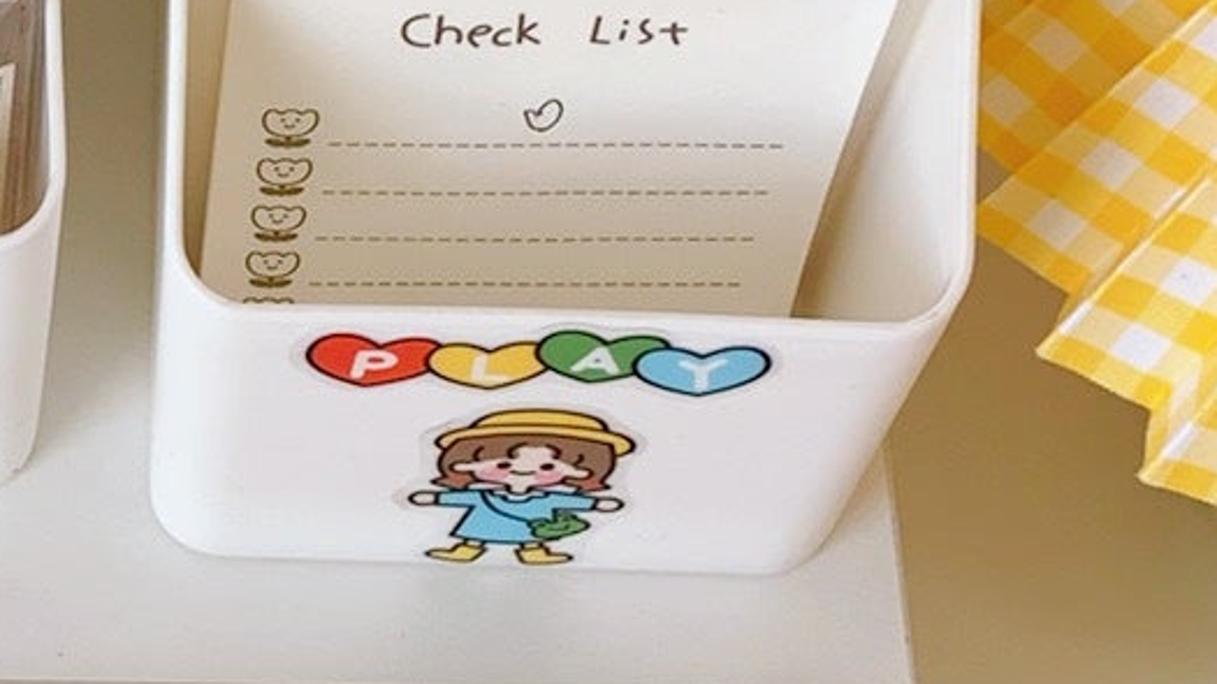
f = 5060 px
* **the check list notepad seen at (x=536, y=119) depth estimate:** 0.63 m
